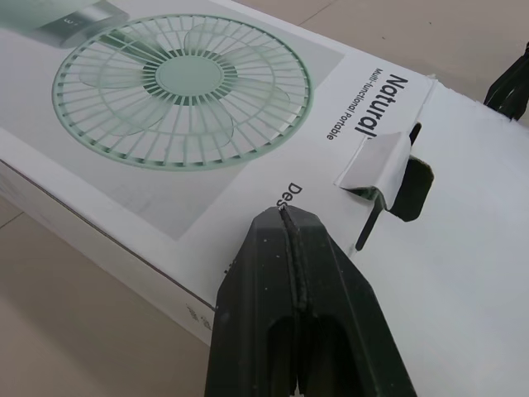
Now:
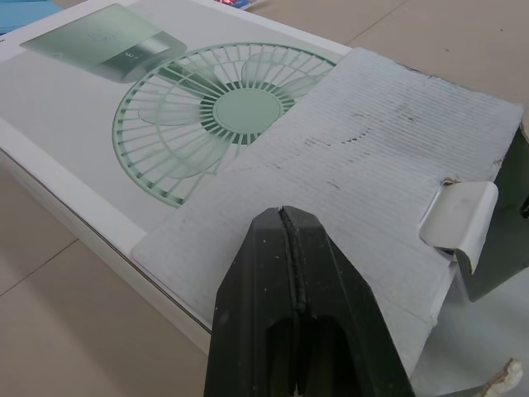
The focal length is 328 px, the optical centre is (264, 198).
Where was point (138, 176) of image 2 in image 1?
[80, 134]
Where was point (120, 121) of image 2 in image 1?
[60, 85]
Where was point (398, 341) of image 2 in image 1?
hidden
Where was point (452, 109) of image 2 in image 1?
[377, 77]
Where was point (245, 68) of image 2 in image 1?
[187, 37]
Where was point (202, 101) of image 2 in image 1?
[144, 66]
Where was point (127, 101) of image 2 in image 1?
[67, 65]
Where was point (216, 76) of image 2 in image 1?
[158, 44]
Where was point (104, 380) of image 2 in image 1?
[53, 347]
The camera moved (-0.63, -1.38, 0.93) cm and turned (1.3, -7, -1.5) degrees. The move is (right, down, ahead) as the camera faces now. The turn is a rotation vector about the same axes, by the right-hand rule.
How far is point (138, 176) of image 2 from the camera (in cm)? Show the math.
Same point in image 1: (80, 134)
Lens distortion: small
Corrected for the turn = (80, 134) rotated by (-1.3, 7, 1.5) degrees = (132, 141)
Parallax in y = 141 - 176 = -35 px
Pixels from centre = 141 - 198 = -57 px
Depth = (focal length × move down - pixels from centre × move ahead) / parallax = (328 × (-1.38) - (-57) × 0.93) / (-35) = (-452.64 - (-53.01)) / (-35) = -399.63 / (-35) = 11.4 cm
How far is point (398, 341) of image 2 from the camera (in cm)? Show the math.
Same point in image 1: hidden, so can't triangulate
Estimated depth ≈ 8.0 cm
